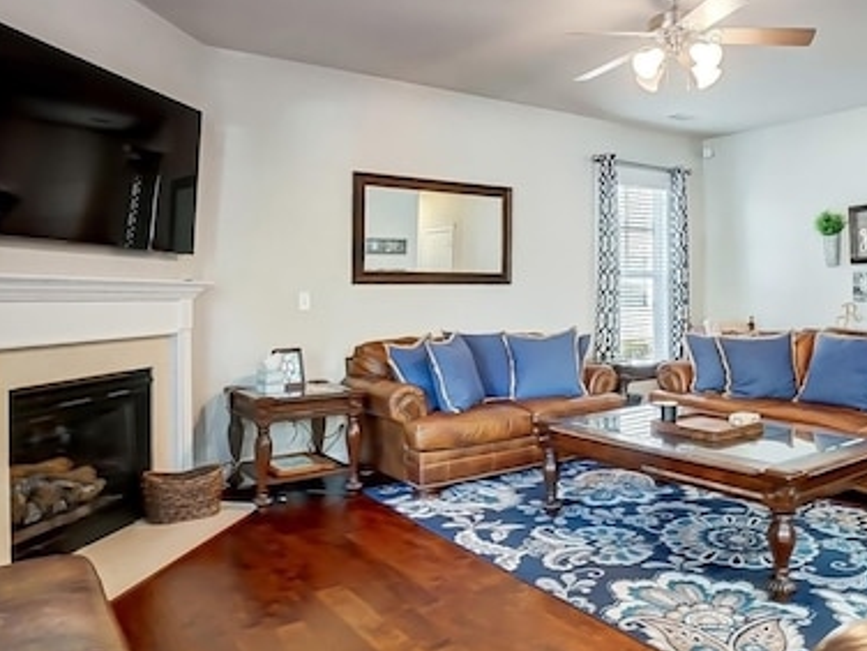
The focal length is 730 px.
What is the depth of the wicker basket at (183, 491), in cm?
357.0
